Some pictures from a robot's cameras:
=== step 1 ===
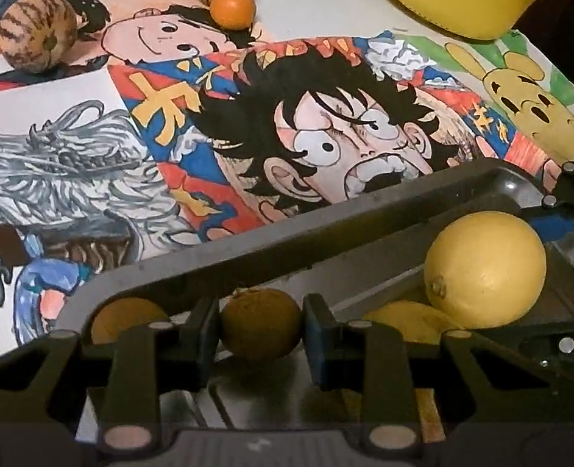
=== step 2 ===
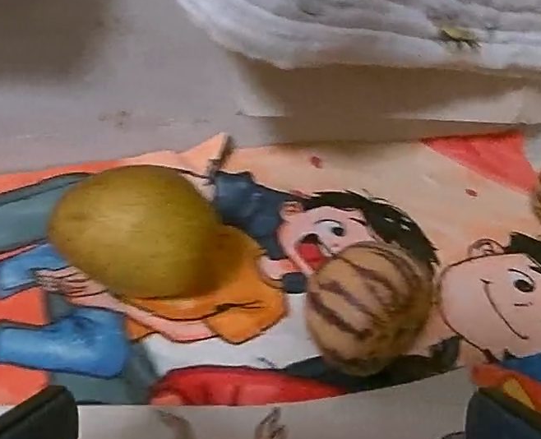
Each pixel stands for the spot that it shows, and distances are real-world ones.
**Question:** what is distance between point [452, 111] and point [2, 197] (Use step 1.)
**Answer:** about 31.3 centimetres

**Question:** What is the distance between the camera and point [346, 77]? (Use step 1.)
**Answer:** about 32.0 centimetres

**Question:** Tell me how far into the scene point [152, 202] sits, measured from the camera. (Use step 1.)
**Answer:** about 20.6 centimetres

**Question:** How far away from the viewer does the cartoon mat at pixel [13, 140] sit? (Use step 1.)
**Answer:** about 19.5 centimetres

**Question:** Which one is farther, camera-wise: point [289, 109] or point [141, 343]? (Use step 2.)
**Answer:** point [289, 109]

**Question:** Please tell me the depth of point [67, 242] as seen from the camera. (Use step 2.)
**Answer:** about 23.4 centimetres

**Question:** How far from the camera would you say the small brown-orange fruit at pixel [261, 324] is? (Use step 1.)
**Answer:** about 15.0 centimetres

